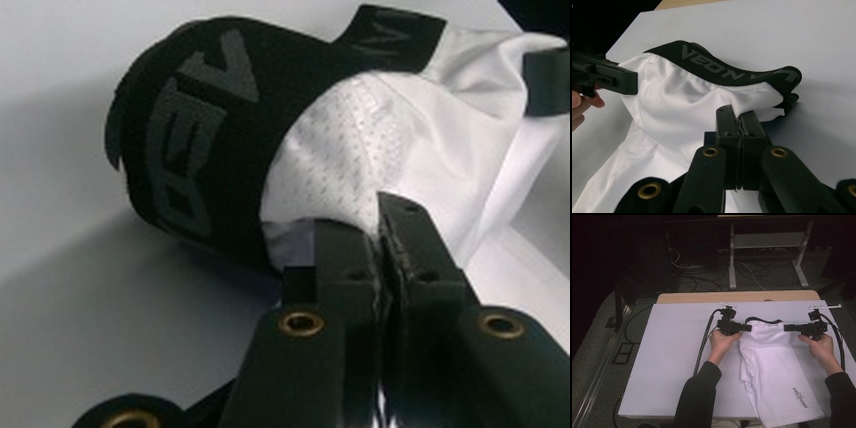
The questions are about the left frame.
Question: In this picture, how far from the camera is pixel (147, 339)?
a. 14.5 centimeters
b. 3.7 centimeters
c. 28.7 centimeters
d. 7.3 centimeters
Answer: a

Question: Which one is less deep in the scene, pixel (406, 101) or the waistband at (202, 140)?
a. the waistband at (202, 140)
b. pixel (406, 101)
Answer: a

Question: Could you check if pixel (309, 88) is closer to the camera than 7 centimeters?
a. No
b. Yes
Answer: a

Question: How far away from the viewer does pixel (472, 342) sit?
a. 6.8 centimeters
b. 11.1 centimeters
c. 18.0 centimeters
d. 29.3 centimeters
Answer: a

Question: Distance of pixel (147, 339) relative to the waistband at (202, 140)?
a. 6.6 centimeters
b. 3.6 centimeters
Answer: a

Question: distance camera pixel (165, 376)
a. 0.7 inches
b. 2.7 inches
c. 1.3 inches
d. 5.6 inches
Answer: d

